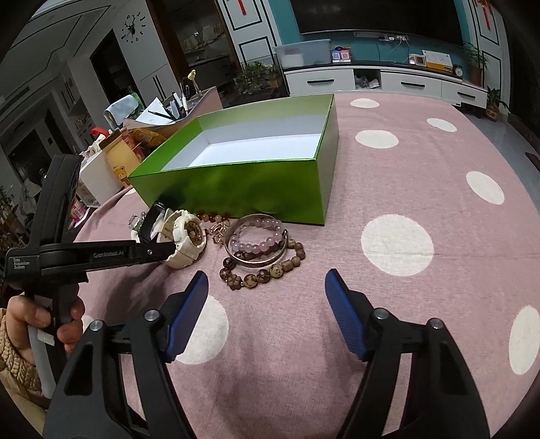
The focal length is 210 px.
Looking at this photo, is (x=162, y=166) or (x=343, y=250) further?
(x=162, y=166)

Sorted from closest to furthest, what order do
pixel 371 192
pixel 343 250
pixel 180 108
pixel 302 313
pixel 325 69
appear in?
pixel 302 313 < pixel 343 250 < pixel 371 192 < pixel 180 108 < pixel 325 69

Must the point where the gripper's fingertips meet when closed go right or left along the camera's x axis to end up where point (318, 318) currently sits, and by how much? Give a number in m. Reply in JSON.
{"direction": "right", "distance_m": 0.037}

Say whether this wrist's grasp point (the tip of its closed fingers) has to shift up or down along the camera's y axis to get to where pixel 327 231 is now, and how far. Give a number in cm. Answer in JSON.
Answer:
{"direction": "up", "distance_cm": 2.5}

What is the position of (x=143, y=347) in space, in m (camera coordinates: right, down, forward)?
(-0.042, 0.044, 0.052)

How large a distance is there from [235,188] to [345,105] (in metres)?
0.386

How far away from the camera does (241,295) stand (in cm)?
17.0

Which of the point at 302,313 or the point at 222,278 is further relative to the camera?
the point at 222,278

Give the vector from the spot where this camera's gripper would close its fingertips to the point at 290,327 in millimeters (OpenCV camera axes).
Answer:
(17, 44, 11)

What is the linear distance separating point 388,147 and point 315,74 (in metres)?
1.623

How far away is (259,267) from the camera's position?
0.610 ft

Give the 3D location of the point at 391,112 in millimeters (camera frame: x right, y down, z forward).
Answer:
(265, -228, 343)

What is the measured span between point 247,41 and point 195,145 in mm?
2006

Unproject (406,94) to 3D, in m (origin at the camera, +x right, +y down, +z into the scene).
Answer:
(1.195, -1.075, 1.236)

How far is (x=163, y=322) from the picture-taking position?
0.068m

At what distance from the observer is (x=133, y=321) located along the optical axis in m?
0.063

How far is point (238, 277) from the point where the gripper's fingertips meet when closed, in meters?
0.055

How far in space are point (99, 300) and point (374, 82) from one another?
6.832 feet

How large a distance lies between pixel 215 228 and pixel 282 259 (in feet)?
0.280

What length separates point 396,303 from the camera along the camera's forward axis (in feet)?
0.414

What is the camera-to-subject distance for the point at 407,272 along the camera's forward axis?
0.139 m

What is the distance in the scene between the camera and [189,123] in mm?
360

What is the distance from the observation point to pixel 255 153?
0.335 metres

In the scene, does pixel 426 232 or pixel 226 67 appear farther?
pixel 226 67

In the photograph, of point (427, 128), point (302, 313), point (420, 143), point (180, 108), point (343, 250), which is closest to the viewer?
point (302, 313)

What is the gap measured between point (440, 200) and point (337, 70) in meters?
1.720

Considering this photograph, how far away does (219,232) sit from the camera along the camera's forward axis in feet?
0.717
